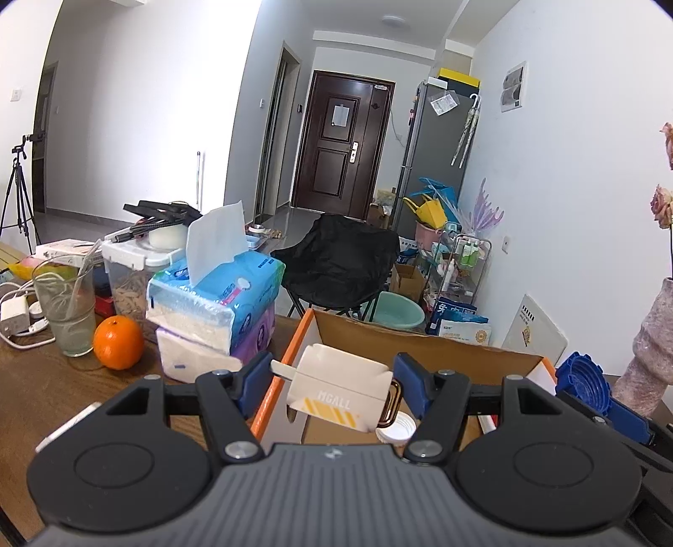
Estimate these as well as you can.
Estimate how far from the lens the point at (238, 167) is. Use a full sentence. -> In camera coordinates, the point at (238, 167) has a depth of 2530 mm.
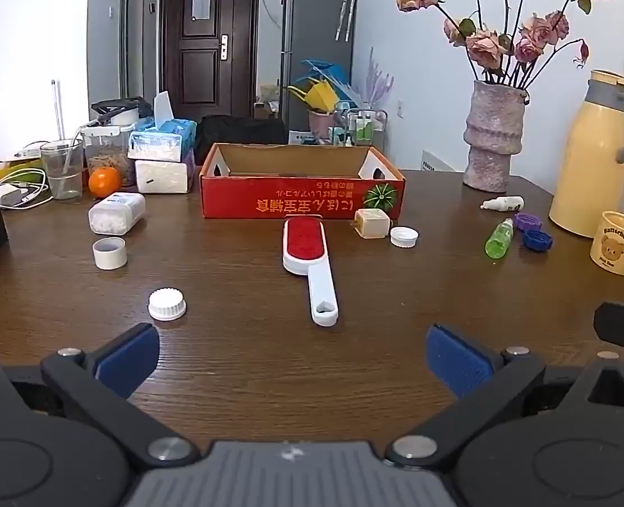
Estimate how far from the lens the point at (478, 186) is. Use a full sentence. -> In camera coordinates, the point at (478, 186) has a depth of 862 mm.
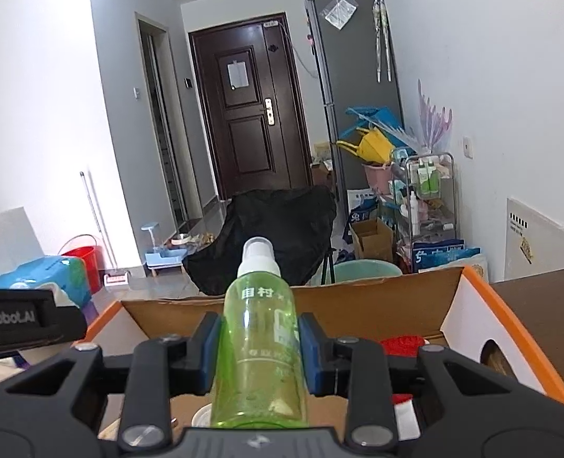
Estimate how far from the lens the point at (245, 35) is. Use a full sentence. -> In camera coordinates, the point at (245, 35) has a depth of 4041 mm.
